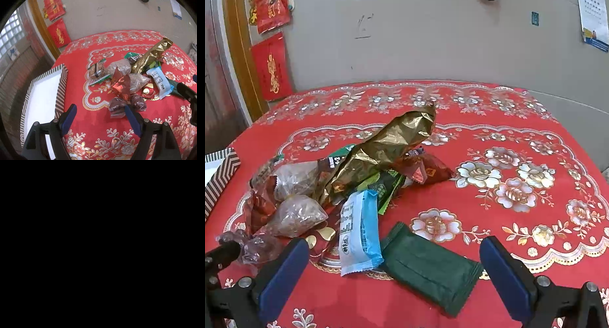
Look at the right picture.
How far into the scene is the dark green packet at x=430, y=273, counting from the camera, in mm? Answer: 149 millimeters
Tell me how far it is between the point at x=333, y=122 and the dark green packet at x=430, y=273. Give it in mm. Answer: 349 millimeters
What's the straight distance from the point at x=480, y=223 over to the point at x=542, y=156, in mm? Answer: 194 millimeters
